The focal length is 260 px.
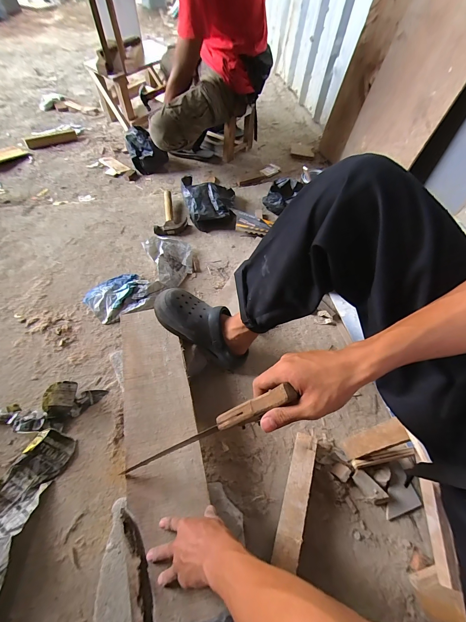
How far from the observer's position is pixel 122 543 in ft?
1.502

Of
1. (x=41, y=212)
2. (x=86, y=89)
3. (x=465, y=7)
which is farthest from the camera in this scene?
(x=86, y=89)

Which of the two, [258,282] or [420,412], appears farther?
[258,282]

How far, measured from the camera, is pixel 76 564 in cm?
49.6

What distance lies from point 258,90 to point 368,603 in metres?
1.600

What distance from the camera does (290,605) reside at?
204 millimetres

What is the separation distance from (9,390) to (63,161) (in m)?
1.094

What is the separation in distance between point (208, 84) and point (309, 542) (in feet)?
4.708

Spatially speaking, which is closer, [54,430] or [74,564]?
[74,564]

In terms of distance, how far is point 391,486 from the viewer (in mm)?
571

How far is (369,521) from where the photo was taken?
1.788 ft

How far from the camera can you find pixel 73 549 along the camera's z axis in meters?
0.506

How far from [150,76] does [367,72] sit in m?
1.035

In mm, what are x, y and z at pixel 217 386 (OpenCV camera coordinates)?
(-39, 193, 681)

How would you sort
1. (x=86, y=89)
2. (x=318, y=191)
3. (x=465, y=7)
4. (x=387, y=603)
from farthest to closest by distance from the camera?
1. (x=86, y=89)
2. (x=465, y=7)
3. (x=387, y=603)
4. (x=318, y=191)

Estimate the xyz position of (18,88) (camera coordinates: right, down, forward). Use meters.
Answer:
(-1.293, -1.342, 1.595)

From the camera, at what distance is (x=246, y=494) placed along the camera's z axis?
1.826 feet

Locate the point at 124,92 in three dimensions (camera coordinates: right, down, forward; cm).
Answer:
(-53.0, -106.9, 129.2)

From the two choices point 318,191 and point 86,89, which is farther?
point 86,89

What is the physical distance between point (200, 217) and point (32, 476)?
83.9 cm

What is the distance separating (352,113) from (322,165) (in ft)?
0.799

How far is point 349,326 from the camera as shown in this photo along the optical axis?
802 millimetres

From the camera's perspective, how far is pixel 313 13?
1646 mm
